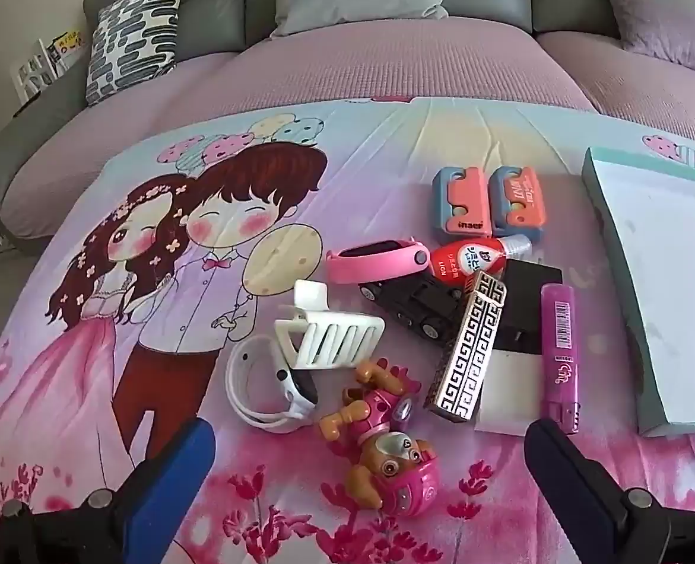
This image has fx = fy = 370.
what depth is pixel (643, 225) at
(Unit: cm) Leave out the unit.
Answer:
22.2
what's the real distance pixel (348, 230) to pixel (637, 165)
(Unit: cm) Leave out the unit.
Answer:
26.4
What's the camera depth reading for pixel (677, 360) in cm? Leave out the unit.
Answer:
15.7
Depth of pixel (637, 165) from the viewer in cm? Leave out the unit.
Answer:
23.5
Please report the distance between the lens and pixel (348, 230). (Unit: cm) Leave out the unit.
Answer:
27.1
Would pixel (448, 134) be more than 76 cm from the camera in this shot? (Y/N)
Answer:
N
